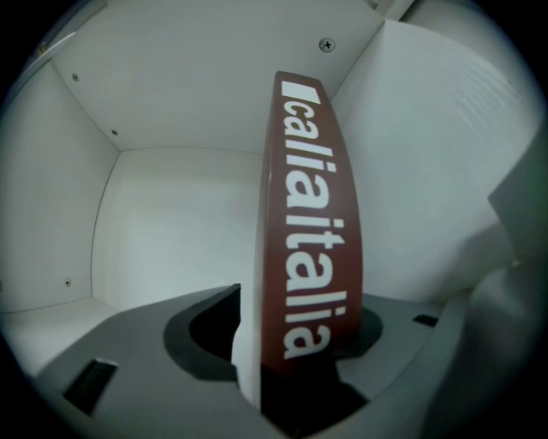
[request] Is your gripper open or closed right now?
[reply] Closed around an object
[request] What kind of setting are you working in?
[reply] A white panelled compartment
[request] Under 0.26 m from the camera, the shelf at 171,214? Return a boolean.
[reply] true
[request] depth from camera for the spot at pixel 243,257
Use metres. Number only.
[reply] 0.177
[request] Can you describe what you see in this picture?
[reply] A brown, book-like object with white lettering reading "caliaitalia" stands upright between the grey and black gripper fingers, in front of a white panelled compartment.
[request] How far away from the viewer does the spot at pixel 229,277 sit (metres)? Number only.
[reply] 0.167
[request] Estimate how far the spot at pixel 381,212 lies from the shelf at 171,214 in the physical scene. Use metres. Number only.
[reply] 0.249
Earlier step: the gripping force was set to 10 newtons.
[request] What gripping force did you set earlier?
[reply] I set the gripping force to 10 newtons.
